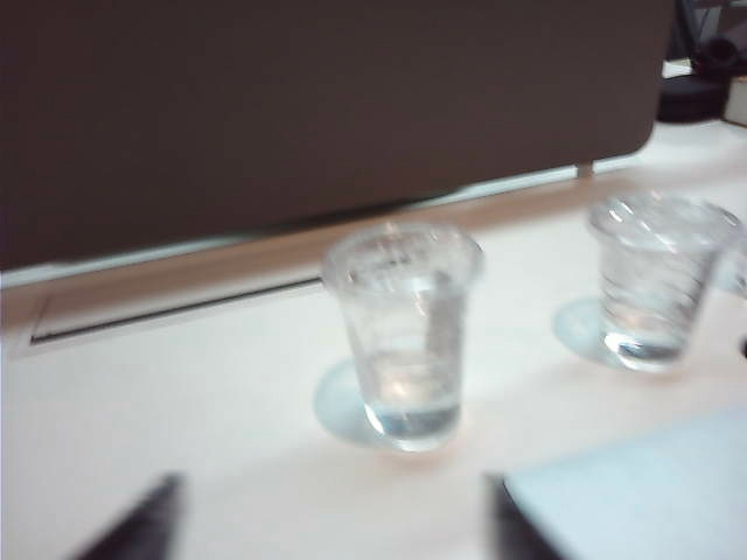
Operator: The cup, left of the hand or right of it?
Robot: right
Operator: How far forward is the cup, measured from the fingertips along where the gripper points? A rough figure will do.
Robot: around 18 centimeters
